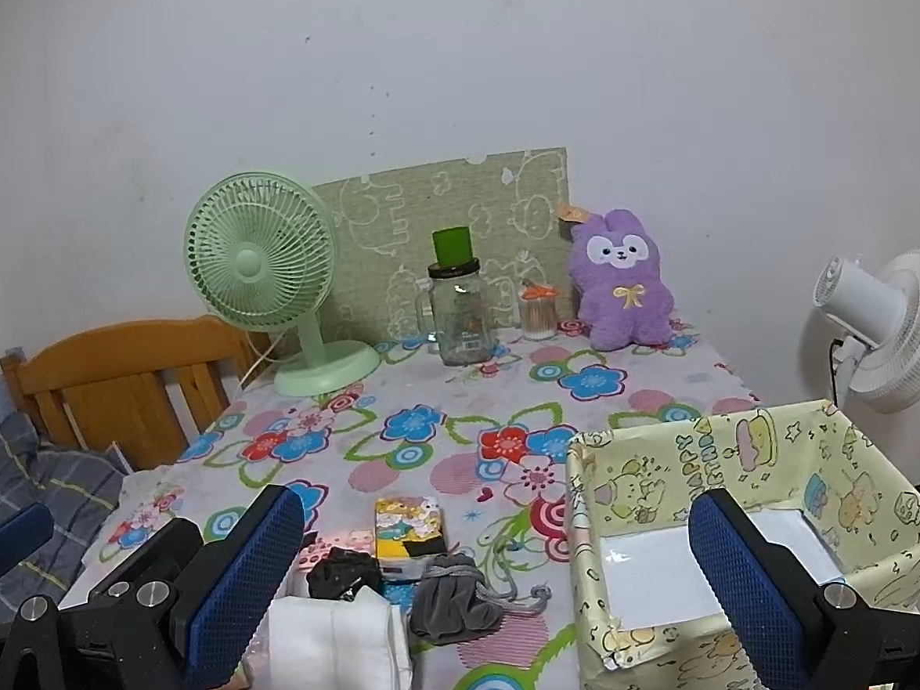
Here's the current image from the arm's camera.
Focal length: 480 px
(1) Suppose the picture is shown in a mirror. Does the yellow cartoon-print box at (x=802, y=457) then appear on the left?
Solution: Yes
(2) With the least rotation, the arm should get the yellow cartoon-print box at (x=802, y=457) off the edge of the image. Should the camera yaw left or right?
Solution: Left
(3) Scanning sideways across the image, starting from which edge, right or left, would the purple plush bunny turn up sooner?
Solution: Right
